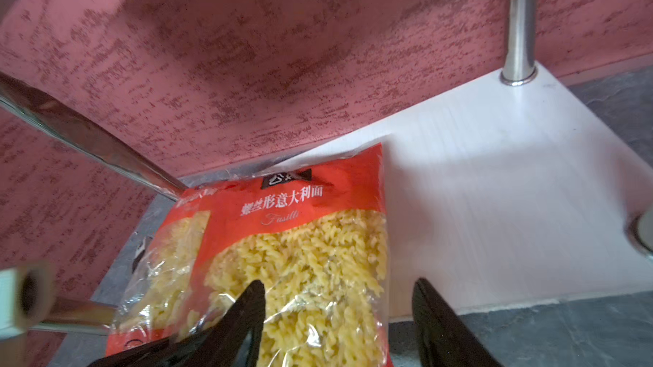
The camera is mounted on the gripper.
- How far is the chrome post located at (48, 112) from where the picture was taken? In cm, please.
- 26.4 cm.
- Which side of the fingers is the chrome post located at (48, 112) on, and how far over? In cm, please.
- Left by 30.7 cm.
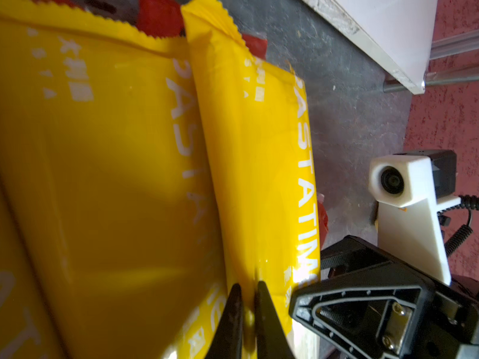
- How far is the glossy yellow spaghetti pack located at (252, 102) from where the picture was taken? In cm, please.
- 9.2 cm.
